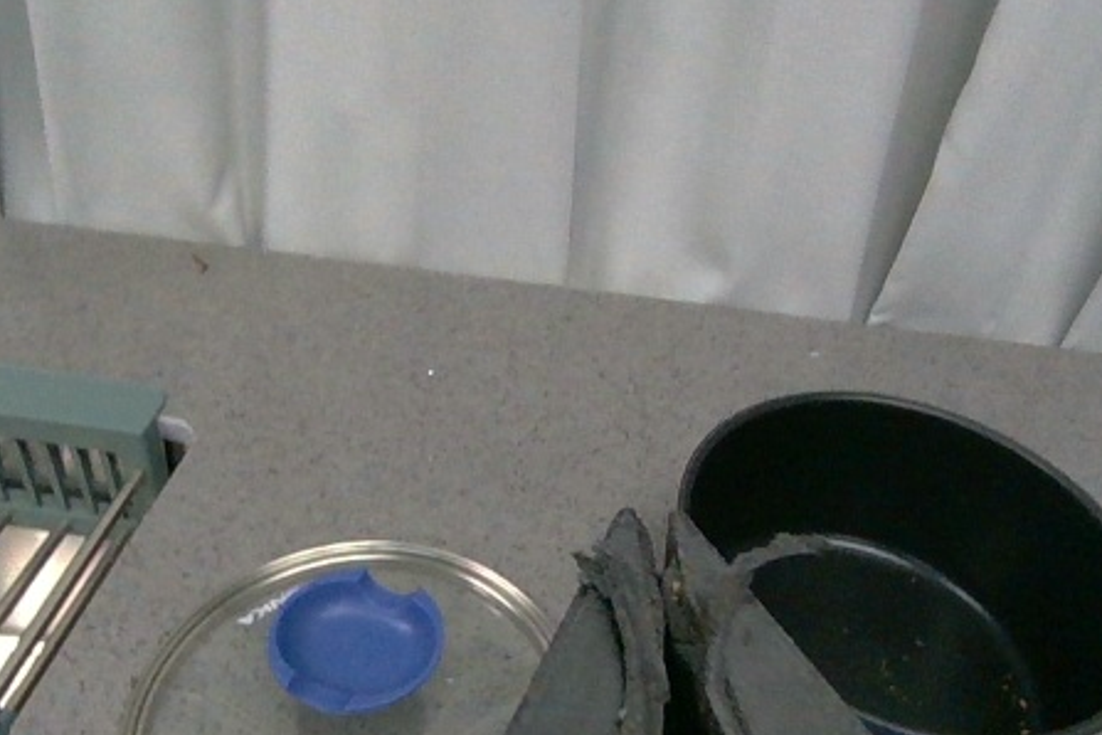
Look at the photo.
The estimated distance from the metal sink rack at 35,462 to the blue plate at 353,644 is 0.30 m.
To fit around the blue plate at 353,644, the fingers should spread 0.06 m.
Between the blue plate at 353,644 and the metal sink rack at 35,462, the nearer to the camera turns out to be the blue plate.
